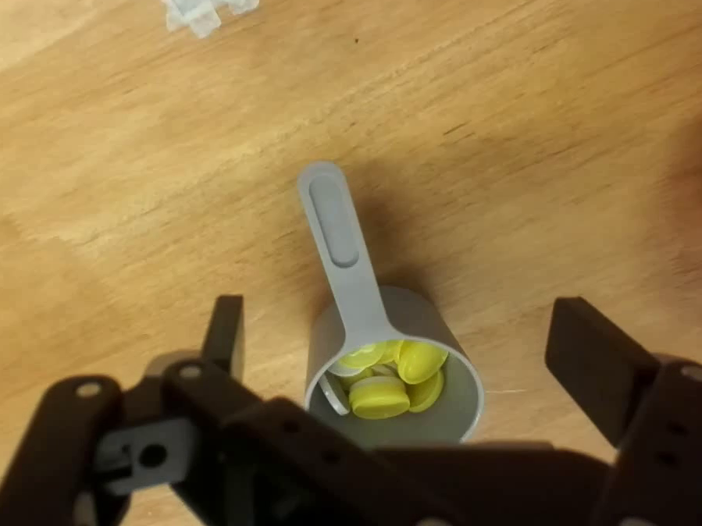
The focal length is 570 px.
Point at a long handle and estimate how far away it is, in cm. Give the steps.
Pixel: (324, 191)
Opposite edges: (321, 260), (365, 246)
Size in the image = √((365 − 321)² + (260 − 246)²) = 46 px
Physical size ≈ 1.9 cm
Distance from the camera = focal length × physical size / size in the image = 570 × 1.9 / 46 = 23.5 cm
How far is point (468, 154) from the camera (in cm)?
27.4
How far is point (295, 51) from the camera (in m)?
0.251
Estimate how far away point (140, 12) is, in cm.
24.3
